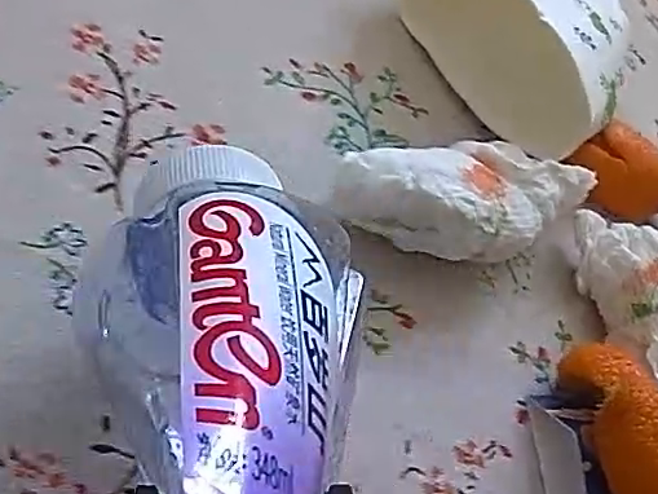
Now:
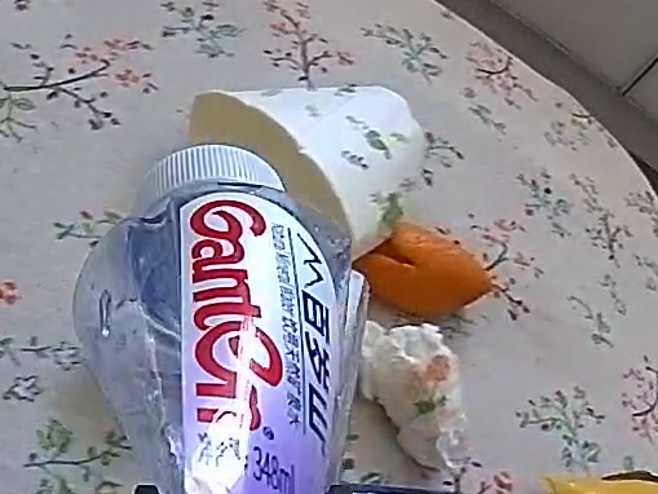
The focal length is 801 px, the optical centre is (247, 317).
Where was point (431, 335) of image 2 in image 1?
[650, 234]
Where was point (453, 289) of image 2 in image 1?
[652, 193]
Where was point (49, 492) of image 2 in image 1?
hidden
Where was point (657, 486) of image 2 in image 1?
out of view
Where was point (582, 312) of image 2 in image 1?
out of view
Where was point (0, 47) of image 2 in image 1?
out of view
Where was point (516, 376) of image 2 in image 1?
out of view
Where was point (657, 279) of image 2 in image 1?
out of view
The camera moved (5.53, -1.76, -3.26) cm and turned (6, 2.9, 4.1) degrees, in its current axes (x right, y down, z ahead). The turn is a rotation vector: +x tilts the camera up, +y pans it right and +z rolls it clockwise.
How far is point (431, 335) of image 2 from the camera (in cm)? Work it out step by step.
Same point in image 1: (650, 234)
Lens distortion: too large to triangulate
Estimated depth ≈ 28.6 cm
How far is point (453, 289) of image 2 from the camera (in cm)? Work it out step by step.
Same point in image 1: (652, 193)
Lens distortion: too large to triangulate
Estimated depth ≈ 32.0 cm
